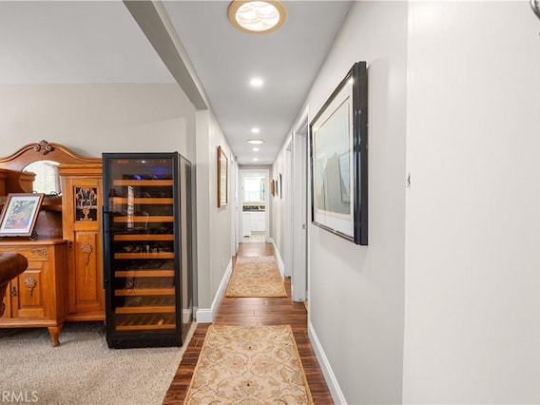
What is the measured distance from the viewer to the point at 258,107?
3108 millimetres

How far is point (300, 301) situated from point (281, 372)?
1.49m

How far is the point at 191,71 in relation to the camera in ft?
6.88

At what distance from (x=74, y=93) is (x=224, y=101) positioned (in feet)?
5.09

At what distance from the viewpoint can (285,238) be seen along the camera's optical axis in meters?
4.49

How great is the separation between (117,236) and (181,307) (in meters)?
0.87

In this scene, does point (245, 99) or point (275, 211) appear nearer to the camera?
point (245, 99)

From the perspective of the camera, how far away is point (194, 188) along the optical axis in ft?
9.66

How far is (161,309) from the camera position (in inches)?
99.1

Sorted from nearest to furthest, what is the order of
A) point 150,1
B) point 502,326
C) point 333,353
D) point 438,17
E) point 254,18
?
point 502,326, point 438,17, point 150,1, point 254,18, point 333,353

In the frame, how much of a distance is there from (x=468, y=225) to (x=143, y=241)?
2520mm

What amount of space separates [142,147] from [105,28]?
1.14 m

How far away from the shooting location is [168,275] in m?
2.55

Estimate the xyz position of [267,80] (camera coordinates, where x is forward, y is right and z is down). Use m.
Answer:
(2.41, -0.03, -1.08)

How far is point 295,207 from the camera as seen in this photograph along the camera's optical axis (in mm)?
3651

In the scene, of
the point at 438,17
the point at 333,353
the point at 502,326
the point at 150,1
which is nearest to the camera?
the point at 502,326

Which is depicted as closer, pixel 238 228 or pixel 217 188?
pixel 217 188

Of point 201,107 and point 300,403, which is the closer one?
point 300,403

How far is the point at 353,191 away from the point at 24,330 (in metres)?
3.42

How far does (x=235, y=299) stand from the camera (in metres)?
3.59

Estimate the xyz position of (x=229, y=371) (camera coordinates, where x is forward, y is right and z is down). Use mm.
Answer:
(2119, -320, 1321)

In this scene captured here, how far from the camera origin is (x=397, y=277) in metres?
1.01

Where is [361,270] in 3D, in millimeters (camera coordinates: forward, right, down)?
(1368, 451, 337)
